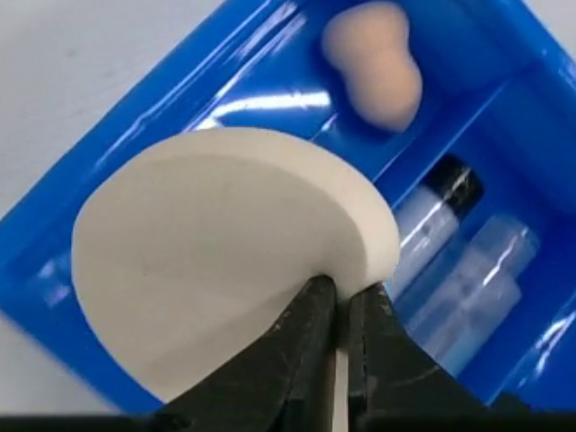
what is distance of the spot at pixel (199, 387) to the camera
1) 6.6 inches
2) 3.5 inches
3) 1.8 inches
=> 2
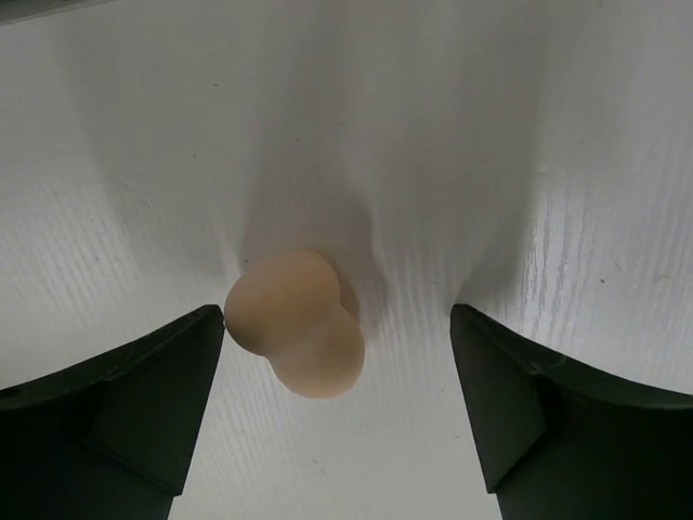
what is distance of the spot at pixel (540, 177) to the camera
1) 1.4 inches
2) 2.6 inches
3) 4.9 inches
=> 3
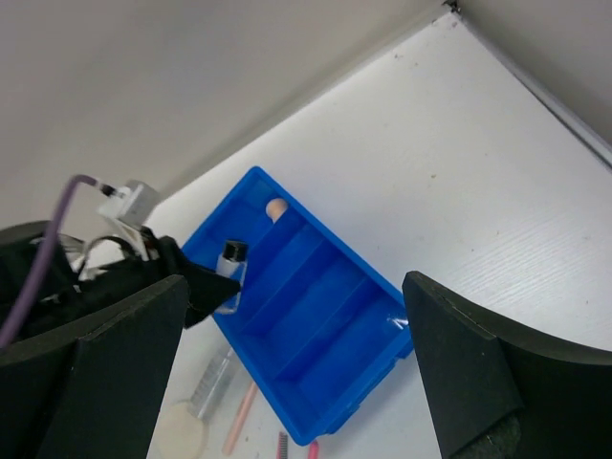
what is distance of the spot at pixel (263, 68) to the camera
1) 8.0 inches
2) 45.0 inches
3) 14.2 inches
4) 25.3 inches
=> 4
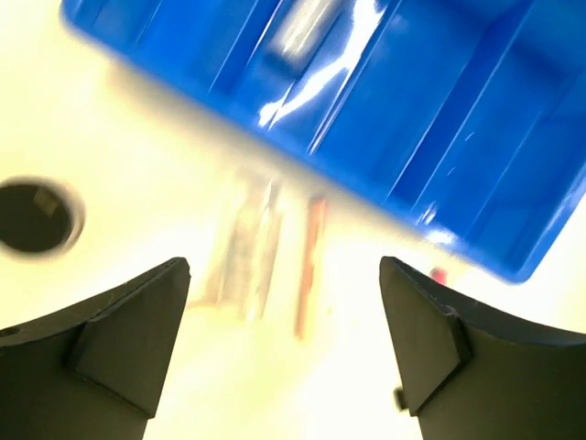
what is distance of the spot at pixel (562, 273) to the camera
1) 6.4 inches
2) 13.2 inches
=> 2
